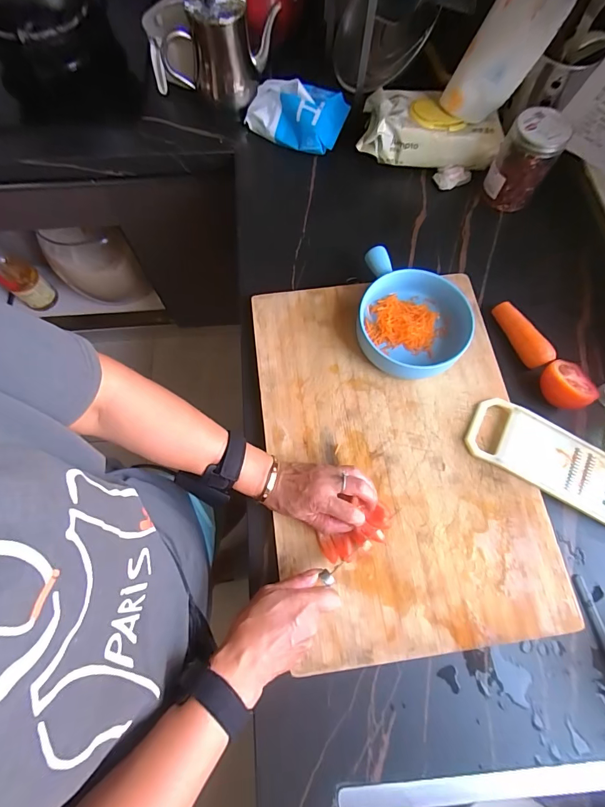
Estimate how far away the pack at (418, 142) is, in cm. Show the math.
Edges: (365, 128), (504, 136)
Actual size ≈ 23.9 cm
Size in the image = sqrt((504 - 365)^2 + (136 - 128)^2) = 139 px
Focal length ≈ 380 px
Distance from the camera = focal length * actual size / size in the image = 380 * 23.9 / 139 = 65.3 cm
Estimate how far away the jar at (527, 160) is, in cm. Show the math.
Edges: (554, 109), (496, 210)
Actual size ≈ 18.5 cm
Size in the image = sqrt((554 - 496)^2 + (210 - 109)^2) = 116 px
Distance from the camera = focal length * actual size / size in the image = 380 * 18.5 / 116 = 60.6 cm
